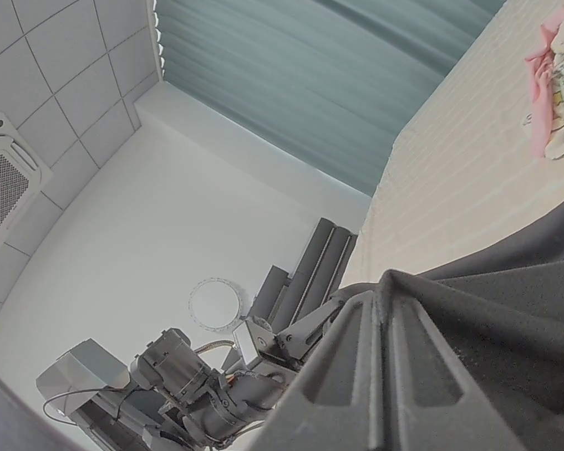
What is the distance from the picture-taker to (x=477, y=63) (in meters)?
0.777

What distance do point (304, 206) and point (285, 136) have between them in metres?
0.733

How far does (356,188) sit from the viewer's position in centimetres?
301.2

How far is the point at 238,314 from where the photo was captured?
2.835 metres

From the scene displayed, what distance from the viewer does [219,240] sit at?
9.974ft

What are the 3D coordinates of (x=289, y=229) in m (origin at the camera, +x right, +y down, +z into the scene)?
(0.074, 0.040, 3.114)

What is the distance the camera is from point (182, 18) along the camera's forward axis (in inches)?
86.18

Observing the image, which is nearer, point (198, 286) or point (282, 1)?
point (282, 1)

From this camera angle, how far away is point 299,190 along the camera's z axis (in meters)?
2.968

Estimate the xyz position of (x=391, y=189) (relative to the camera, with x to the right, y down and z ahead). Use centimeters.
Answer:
(49.4, -15.1, 124.4)

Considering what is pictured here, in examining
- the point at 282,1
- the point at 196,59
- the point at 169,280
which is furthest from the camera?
the point at 169,280

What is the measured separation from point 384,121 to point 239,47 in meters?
1.372

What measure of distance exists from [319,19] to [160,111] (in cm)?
213.9

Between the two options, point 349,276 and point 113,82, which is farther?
point 113,82

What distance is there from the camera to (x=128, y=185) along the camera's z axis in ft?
10.221

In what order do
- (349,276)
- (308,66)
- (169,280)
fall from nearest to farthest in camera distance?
(349,276), (308,66), (169,280)

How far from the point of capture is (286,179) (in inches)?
117.33

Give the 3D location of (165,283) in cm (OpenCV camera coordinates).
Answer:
(-113.1, 57.9, 290.2)

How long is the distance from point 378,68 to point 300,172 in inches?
59.06

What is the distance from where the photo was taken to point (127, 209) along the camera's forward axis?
10.002ft

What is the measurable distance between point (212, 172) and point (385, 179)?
7.307 feet

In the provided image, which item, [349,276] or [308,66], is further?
[308,66]

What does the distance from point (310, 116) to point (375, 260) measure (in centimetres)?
176.8
